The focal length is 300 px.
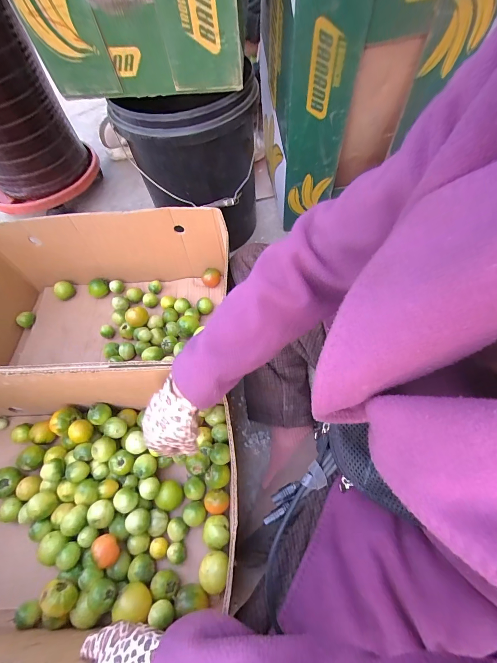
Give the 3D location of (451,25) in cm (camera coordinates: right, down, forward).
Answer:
(33.7, -50.7, 50.5)

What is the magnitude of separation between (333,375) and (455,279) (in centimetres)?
9.0

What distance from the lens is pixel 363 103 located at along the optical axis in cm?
62.8

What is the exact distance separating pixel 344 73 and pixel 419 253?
60.3cm

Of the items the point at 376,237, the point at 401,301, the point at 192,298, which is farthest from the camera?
the point at 192,298

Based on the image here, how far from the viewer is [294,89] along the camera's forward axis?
0.605 metres

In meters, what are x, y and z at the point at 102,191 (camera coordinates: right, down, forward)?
(-0.489, -0.468, 1.021)

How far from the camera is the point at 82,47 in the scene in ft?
1.650

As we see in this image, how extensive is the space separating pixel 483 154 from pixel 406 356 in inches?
4.27

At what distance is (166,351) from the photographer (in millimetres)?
658

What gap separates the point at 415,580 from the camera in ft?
1.020

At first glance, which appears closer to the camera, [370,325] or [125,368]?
[370,325]

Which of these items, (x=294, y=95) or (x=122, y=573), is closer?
(x=122, y=573)

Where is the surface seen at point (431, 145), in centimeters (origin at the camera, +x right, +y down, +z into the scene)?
(11.7, -11.9, 19.4)

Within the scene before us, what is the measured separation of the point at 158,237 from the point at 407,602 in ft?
2.286

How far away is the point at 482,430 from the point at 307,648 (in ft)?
0.717

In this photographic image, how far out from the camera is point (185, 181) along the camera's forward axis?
0.913 meters

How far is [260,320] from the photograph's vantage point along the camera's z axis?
33.0 centimetres

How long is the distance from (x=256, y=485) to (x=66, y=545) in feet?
1.014

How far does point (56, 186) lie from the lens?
95.4 centimetres

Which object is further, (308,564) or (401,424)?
(308,564)

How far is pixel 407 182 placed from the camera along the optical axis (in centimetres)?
21.7

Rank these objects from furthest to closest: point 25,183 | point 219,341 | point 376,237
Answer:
1. point 25,183
2. point 219,341
3. point 376,237
